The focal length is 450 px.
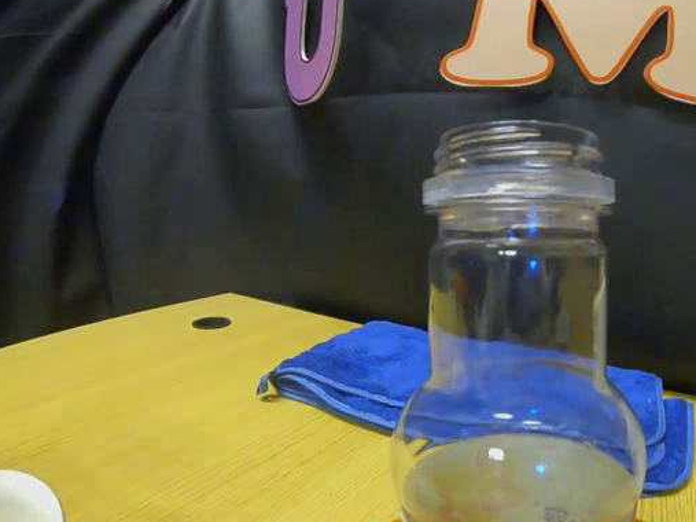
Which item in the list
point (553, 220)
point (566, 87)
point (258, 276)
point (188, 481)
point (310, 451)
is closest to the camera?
point (553, 220)

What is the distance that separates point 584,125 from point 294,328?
1.544 feet

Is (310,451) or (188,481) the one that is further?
(310,451)

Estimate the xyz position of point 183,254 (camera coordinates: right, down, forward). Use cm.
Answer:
(-34.8, -2.8, 86.7)

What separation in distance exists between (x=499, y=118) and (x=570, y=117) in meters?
0.08

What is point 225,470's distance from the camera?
0.26 metres

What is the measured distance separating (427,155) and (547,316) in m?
0.46

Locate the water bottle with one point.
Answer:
(516, 474)

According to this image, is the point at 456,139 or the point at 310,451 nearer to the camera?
the point at 456,139

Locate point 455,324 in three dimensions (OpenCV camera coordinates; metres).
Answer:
(0.021, 0.014, 0.084)

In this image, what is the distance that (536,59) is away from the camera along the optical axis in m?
0.41

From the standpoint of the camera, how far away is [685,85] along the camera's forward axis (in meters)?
0.31

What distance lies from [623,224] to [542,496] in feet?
1.28

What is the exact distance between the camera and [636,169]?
35.2 cm

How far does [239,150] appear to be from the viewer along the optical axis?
0.74 m

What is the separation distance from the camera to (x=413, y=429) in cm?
8.8

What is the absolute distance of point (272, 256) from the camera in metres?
0.71

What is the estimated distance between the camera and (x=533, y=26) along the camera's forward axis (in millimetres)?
407
